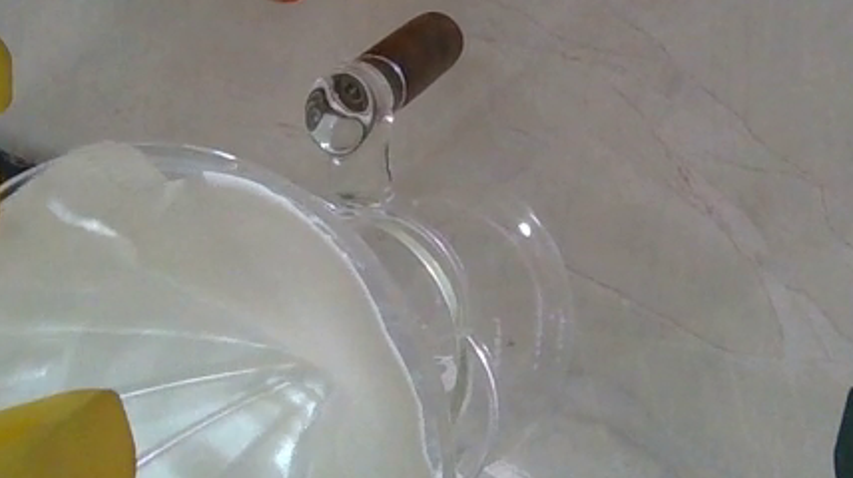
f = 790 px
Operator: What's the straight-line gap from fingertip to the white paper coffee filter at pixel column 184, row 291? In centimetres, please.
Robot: Around 6.0 cm.
